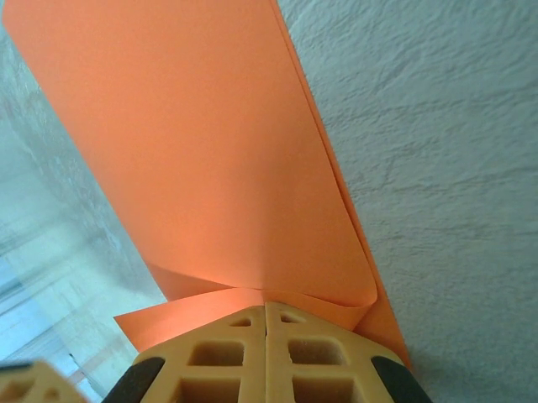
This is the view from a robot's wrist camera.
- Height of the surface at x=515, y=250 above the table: 0.0 cm.
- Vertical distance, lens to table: 4.7 cm.
